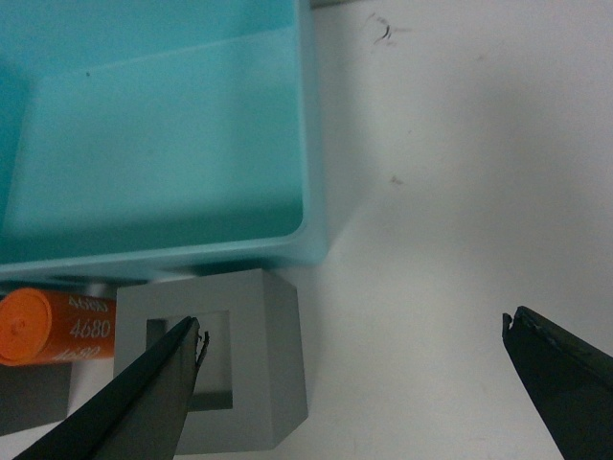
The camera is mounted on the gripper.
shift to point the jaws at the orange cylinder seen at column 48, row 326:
left by 162 millimeters / down by 90 millimeters
